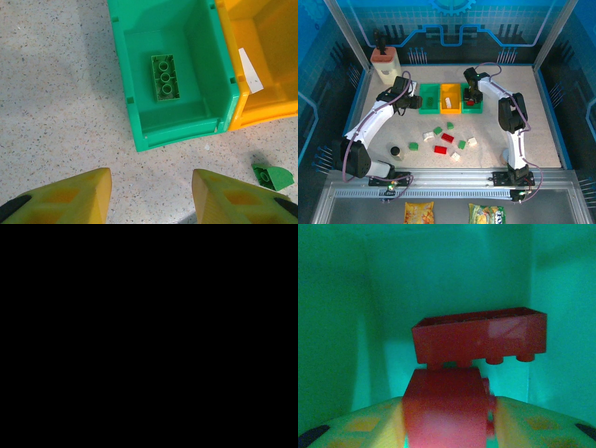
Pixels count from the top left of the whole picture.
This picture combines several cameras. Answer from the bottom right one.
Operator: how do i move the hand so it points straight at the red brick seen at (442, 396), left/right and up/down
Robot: 0.4cm to the left / 1.0cm up
